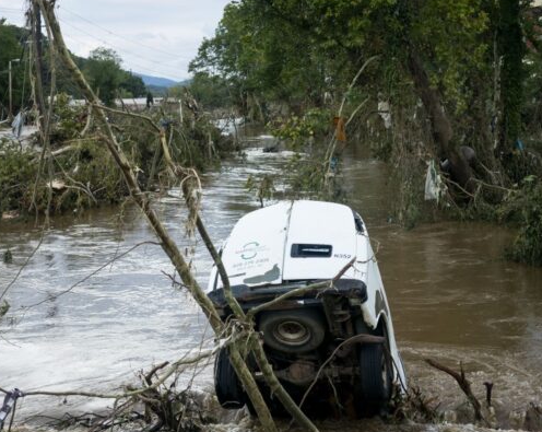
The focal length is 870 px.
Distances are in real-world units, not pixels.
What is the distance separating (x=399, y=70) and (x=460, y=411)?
1306 centimetres

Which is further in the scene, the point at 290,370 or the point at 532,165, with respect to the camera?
the point at 532,165

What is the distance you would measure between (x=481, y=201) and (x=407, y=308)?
8.18 m

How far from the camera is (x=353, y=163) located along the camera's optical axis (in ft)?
122

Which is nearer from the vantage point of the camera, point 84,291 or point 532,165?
point 84,291

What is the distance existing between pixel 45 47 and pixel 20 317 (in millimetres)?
7895

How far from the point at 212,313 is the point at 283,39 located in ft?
54.7

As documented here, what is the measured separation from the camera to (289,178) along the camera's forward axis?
57.8ft

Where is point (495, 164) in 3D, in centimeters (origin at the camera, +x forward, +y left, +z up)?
(2166, -558, 128)

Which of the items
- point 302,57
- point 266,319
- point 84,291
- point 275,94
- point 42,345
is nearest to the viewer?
point 266,319

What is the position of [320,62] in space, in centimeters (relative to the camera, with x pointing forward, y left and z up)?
(2208, -126, 387)

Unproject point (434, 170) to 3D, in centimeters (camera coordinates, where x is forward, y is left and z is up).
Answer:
(1972, -369, 104)

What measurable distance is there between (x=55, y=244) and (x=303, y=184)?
5850 millimetres

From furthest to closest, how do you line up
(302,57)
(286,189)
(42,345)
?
(302,57)
(286,189)
(42,345)

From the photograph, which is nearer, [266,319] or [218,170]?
[266,319]

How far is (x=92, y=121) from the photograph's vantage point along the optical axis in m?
5.58

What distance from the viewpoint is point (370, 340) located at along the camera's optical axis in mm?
6926

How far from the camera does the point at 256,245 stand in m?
7.85

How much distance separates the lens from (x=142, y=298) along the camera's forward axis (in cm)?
1386

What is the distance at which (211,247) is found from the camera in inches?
233

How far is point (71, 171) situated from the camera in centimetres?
2219

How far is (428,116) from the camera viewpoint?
2113 centimetres

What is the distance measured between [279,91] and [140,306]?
30515 mm
